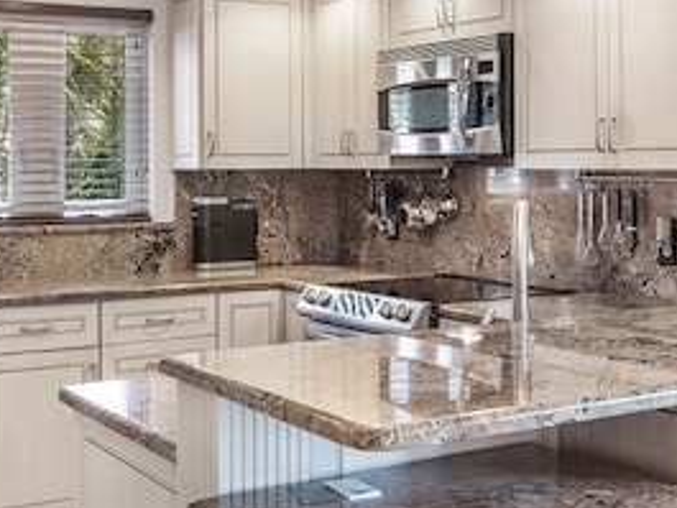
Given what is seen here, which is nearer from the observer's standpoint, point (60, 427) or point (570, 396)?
point (570, 396)

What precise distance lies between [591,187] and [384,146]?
931 millimetres

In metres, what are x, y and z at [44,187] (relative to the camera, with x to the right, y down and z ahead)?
(-1.21, -0.28, 4.71)

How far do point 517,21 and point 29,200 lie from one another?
2.17 meters

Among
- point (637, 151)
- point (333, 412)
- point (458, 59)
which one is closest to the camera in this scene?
point (333, 412)

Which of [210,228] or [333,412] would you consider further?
[210,228]

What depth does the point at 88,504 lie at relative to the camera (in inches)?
100

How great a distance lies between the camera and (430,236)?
4.74 meters

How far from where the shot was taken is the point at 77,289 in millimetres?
4211

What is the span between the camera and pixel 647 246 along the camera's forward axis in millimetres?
3681

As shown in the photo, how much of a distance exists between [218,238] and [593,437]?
3.01 meters

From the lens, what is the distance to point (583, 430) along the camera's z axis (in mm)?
2146

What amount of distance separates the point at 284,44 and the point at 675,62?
6.79 feet

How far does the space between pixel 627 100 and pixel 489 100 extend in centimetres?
59

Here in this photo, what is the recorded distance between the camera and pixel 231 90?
15.4 feet

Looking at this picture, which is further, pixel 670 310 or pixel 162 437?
pixel 670 310

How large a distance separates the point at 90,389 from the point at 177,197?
2411 millimetres

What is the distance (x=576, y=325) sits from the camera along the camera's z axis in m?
2.39

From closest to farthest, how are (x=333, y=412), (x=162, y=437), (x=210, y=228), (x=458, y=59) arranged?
1. (x=333, y=412)
2. (x=162, y=437)
3. (x=458, y=59)
4. (x=210, y=228)

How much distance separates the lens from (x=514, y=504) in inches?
73.7

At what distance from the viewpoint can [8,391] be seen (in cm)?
408

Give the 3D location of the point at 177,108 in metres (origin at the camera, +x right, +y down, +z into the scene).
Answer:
(-0.69, -0.63, 4.85)

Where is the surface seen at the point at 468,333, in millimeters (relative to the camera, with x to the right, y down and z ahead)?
(273, 163, 2332)
